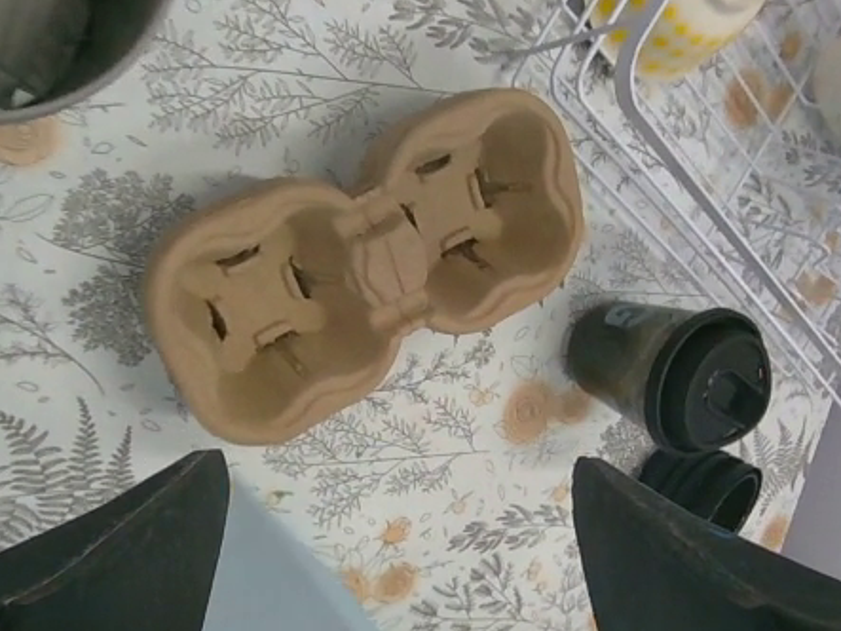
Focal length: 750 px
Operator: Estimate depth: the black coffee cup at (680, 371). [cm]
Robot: It's 40.8 centimeters away.
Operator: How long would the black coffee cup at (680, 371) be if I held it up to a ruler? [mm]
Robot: 119 millimeters or so.
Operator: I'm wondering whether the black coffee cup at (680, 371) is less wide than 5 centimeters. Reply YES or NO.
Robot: NO
